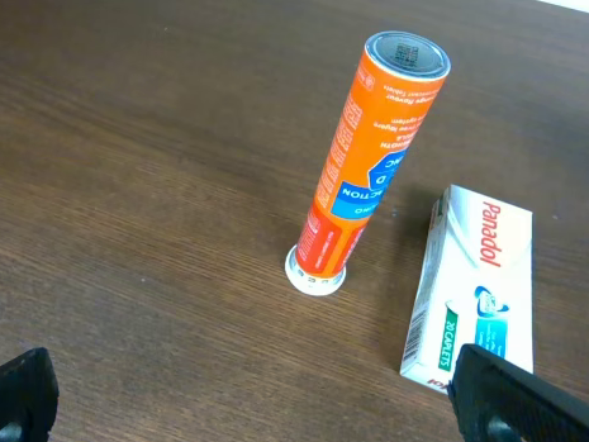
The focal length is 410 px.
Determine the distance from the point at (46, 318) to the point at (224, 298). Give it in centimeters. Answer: 9.1 cm
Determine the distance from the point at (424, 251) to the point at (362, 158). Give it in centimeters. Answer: 13.1 cm
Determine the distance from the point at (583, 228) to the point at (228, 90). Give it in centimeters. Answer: 27.6 cm
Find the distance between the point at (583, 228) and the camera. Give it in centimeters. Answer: 30.0 cm
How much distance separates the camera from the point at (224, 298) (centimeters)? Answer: 22.2 cm
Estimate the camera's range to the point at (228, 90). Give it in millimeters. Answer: 328 mm
